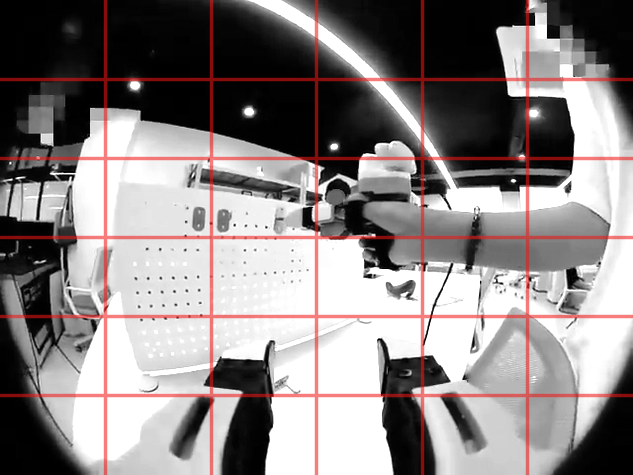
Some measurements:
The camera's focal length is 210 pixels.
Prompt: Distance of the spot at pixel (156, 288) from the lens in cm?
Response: Around 28 centimeters

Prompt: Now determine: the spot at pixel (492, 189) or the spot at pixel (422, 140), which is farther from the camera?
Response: The spot at pixel (492, 189)

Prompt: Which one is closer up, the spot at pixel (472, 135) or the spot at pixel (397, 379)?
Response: The spot at pixel (397, 379)

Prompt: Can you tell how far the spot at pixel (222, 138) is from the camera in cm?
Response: Around 261 centimeters

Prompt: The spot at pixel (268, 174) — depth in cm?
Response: Around 326 centimeters

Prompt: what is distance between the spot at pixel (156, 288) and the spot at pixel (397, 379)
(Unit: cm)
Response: Around 40 centimeters

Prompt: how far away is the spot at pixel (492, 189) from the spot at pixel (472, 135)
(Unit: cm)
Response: Around 232 centimeters

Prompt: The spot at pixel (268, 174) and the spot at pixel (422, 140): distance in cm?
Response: Around 251 centimeters

